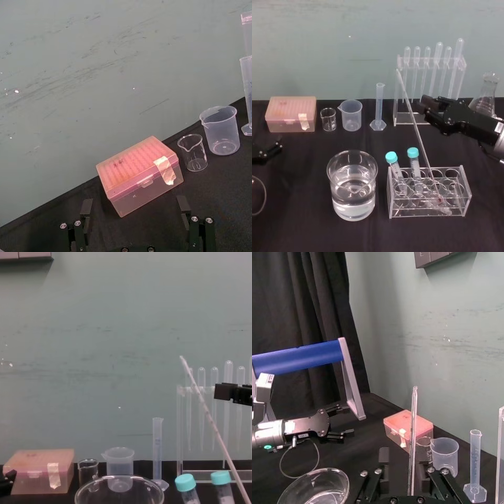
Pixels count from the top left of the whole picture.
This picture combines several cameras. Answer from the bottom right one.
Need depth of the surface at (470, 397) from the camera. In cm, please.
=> 79.3 centimeters
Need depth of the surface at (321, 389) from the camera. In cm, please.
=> 118.0 centimeters
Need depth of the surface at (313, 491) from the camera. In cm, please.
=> 31.5 centimeters
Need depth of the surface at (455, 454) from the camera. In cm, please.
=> 38.4 centimeters
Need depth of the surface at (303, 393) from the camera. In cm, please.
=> 122.5 centimeters
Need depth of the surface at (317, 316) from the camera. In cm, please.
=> 108.6 centimeters
